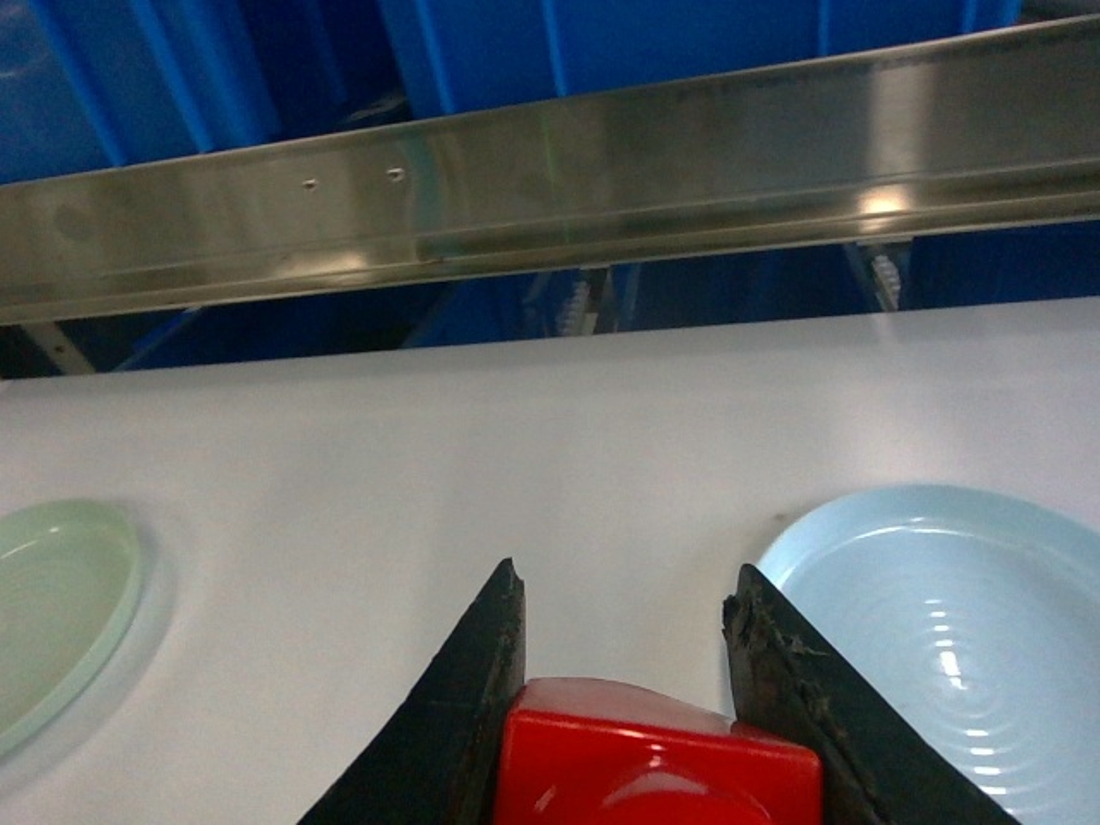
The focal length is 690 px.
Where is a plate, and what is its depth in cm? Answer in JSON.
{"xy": [956, 593], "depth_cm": 31.3}
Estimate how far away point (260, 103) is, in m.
0.41
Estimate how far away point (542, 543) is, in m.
0.39
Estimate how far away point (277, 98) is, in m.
0.43
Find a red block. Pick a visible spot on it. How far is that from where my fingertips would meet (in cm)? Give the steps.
Where the fingertips would meet: pixel (623, 580), depth ≈ 10.1 cm
Red block: pixel (597, 751), depth ≈ 6.9 cm
Ahead = object depth - fingertip depth = 6.9 - 10.1 = -3.2 cm
Right of the fingertips ≈ -0.5 cm
Down from the fingertips ≈ 1.0 cm
Total distance = √(ahead² + right² + down²) = √((-3.2)² + (-0.5)² + 1.0²) = 3.4 cm
